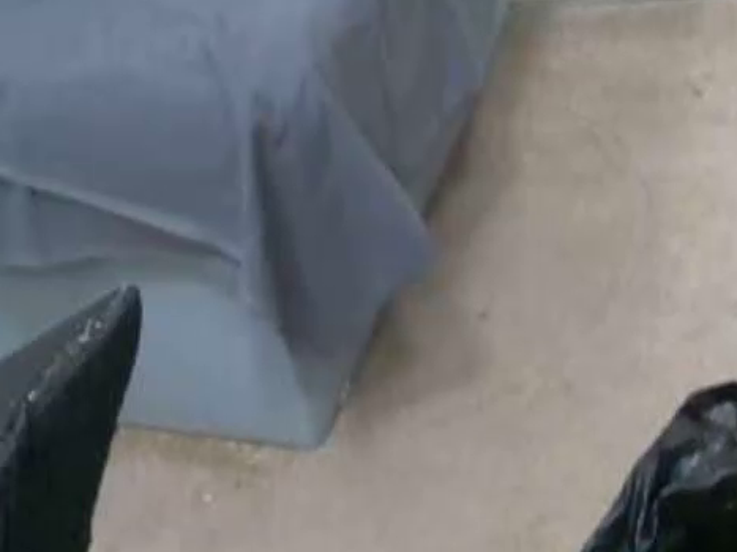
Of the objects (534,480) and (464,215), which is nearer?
(534,480)

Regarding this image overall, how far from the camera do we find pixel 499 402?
0.70m

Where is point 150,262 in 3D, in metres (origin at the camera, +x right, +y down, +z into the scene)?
(-0.183, -0.008, 0.659)

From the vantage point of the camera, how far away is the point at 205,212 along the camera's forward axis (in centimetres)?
59.6

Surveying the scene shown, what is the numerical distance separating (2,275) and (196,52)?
11.63 inches

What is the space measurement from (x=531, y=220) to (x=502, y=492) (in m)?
0.30

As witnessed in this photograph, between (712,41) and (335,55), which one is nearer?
(335,55)

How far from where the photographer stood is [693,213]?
0.80 meters

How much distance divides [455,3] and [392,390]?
30.7cm

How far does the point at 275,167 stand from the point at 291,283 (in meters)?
0.07

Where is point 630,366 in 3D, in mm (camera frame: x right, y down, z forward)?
(234, 61, 689)

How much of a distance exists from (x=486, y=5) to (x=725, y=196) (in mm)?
308

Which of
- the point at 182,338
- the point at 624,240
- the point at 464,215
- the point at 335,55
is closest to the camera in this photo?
the point at 335,55

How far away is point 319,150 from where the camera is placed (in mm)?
572

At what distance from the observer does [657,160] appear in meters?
0.88

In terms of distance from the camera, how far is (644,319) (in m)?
0.72

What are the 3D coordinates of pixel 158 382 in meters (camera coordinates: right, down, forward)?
(-0.200, 0.077, 0.743)

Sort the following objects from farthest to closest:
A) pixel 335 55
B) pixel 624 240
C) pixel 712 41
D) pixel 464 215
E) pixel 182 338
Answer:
pixel 712 41 > pixel 464 215 > pixel 624 240 > pixel 182 338 > pixel 335 55

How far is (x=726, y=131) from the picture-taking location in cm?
88.3

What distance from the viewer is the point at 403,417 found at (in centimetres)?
72.2

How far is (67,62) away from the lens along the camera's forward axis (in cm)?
63.6

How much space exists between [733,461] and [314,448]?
0.50 metres

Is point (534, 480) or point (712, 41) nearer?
point (534, 480)
